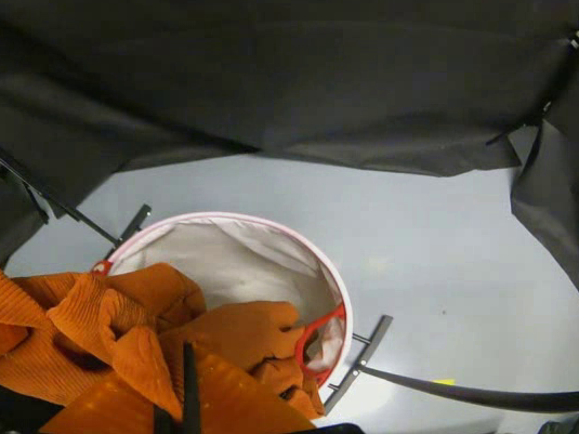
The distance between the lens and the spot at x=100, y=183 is 1022 millimetres.
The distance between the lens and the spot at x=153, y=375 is 105 millimetres.
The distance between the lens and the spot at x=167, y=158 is 987 millimetres.
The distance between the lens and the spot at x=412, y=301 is 819 millimetres.
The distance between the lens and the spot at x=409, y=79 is 703 millimetres.
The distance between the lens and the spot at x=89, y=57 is 572 millimetres.
